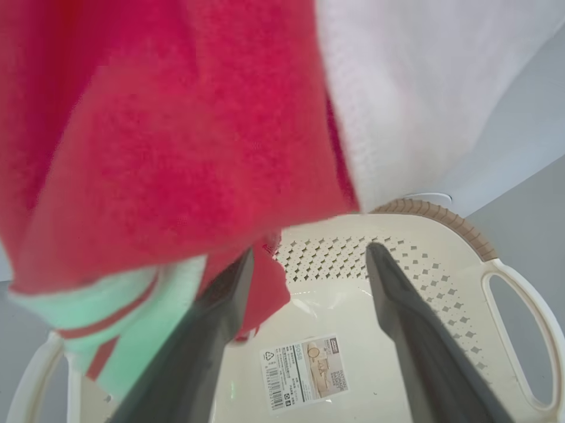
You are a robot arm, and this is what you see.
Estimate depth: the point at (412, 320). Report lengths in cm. Depth: 6.9 cm.
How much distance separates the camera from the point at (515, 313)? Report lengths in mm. About 346 mm from the camera.
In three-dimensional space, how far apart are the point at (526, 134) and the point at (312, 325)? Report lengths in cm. They're about 25.5 cm apart.
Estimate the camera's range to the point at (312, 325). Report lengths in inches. 12.1 in or so.
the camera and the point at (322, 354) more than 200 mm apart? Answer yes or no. yes
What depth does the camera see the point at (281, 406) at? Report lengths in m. Maybe 0.273 m.
